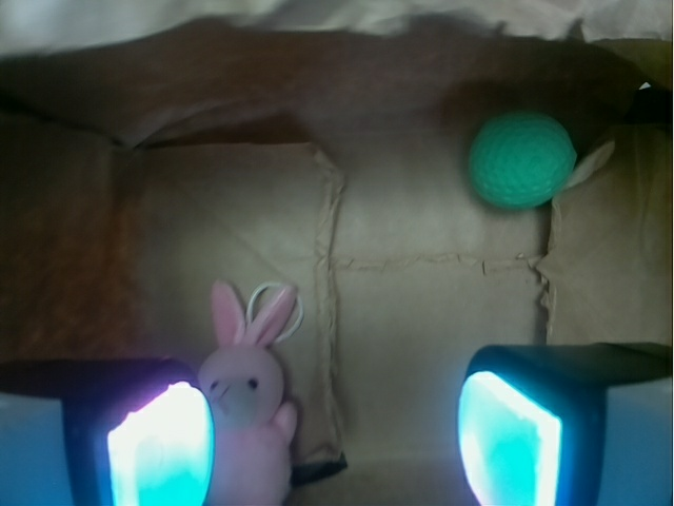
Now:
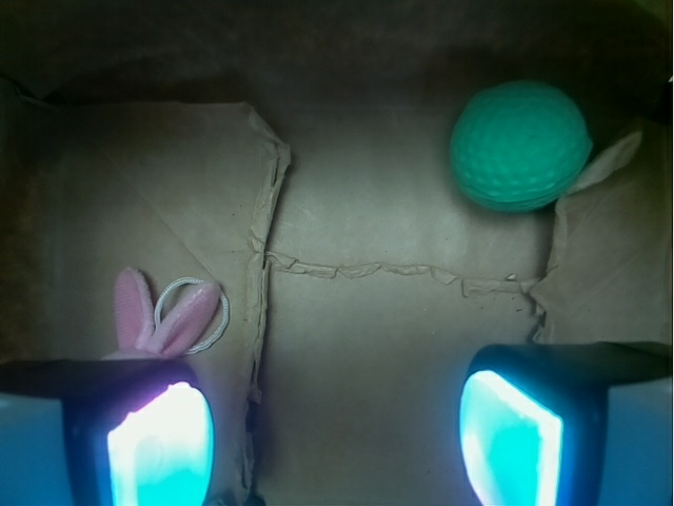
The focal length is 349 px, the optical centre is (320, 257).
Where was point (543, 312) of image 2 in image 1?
[547, 281]
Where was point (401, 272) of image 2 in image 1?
[435, 260]
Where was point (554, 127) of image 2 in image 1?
[549, 148]
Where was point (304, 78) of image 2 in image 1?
[346, 113]
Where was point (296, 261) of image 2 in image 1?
[353, 261]
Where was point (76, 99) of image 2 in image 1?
[152, 143]
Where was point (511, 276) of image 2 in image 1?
[520, 255]
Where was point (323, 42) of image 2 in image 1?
[363, 86]
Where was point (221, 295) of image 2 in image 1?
[296, 294]
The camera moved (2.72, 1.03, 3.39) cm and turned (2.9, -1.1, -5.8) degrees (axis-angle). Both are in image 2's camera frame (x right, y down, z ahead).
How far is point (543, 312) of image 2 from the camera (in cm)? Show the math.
Same point in image 1: (547, 281)
Lens distortion: too large to triangulate
Depth ~ 12.6 cm
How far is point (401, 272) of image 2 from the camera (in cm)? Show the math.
Same point in image 1: (435, 260)
Lens distortion: small
Corrected for the turn = (435, 260) rotated by (-2.9, 1.1, 5.8) degrees = (441, 290)
Parallax in x = 441 - 401 = 40 px
Pixels from centre = 441 - 320 = 121 px
Depth = (focal length * move right - pixels from centre * move ahead) / parallax = (349 * 2.72 - 121 * 3.39) / 40 = (949.28 - 410.19) / 40 = 539.09 / 40 = 13.5 cm
